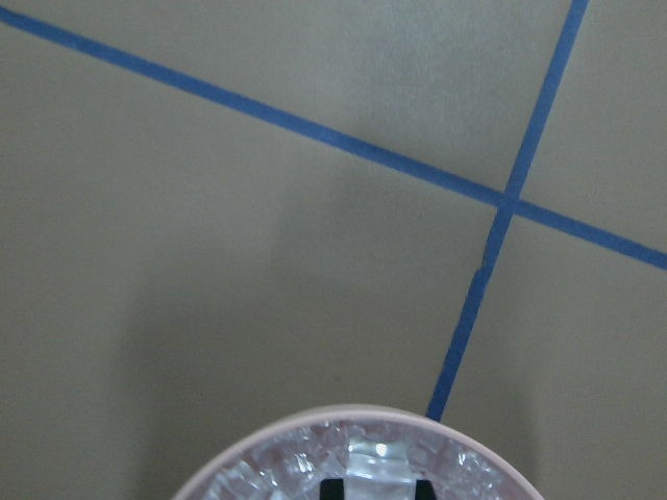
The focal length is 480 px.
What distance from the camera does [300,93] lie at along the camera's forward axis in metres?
0.305

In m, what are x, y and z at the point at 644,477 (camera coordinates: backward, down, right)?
(-0.298, 0.143, 0.193)

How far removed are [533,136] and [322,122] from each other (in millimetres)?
134

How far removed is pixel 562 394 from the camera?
300mm

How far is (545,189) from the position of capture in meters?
0.304

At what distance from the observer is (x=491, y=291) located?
0.990 feet

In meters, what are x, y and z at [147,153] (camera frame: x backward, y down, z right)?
(-0.303, -0.060, -0.118)

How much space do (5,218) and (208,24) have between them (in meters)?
0.176

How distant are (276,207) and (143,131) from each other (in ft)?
0.317

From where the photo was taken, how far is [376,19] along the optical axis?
0.307m

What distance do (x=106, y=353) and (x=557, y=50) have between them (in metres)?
0.342

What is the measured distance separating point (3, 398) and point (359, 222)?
0.805ft

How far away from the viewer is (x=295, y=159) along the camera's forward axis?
0.995 ft

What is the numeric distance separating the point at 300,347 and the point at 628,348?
0.674 feet

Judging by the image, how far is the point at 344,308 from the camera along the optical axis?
300 millimetres

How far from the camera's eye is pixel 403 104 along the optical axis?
30.5 centimetres

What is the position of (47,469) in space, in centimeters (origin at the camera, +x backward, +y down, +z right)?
(-29.5, 13.6, -17.7)

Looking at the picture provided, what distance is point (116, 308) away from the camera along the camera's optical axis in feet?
0.981
